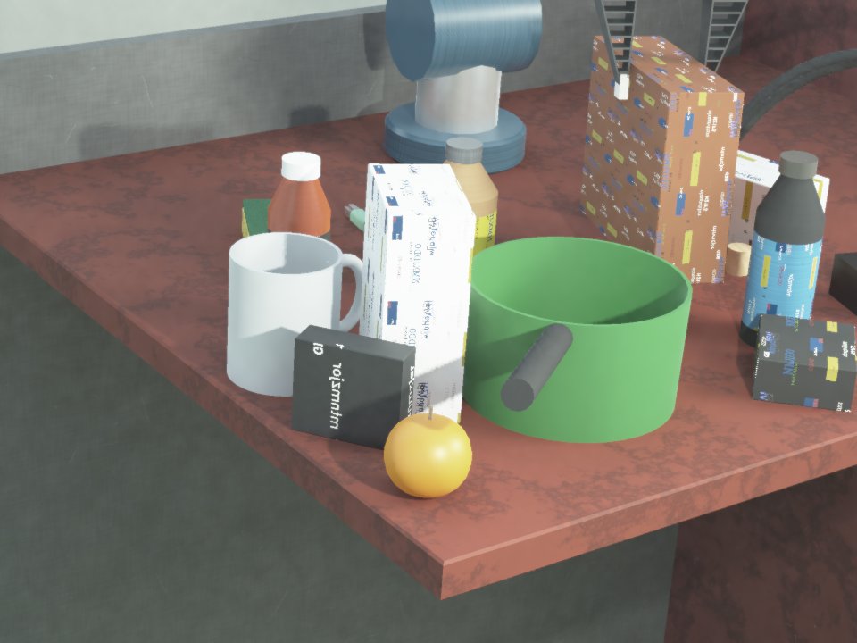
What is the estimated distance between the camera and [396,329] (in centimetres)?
145.8

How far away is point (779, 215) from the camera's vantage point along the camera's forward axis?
5.273 feet

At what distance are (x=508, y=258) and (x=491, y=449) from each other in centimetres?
18.5

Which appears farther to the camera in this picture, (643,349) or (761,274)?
(761,274)

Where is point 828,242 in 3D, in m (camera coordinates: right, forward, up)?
(0.372, 1.882, 0.073)

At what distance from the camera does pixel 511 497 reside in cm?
140.0

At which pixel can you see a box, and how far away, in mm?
(351, 386), 1440 mm

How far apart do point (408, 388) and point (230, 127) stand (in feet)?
2.21

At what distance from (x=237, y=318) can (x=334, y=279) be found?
0.08m

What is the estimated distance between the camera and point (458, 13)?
1924 millimetres

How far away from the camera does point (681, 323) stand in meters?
1.49

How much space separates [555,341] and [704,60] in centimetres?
39.5

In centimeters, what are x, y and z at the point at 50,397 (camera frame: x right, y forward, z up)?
(-38.0, 203.8, -7.7)

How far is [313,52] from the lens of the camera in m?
2.07

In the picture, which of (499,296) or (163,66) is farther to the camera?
(163,66)

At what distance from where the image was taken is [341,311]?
5.482 ft

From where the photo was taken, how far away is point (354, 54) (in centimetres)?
209.9

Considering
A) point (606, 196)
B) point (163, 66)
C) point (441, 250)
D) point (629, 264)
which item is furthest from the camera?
point (163, 66)
